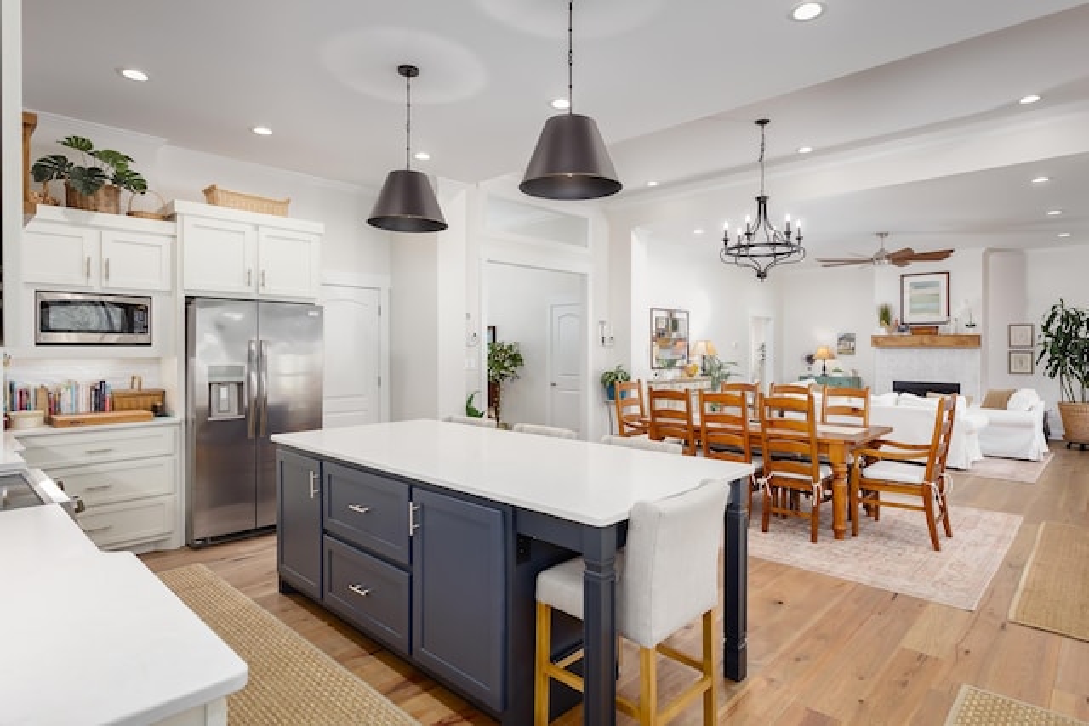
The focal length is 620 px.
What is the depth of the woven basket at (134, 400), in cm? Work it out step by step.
Edges: (111, 400), (165, 400)
Physical size: about 36.0 cm
Size in pixels = 165 - 111 = 54 px
Depth = focal length * physical size / size in pixels = 620 * 36.0 / 54 = 413.3 cm
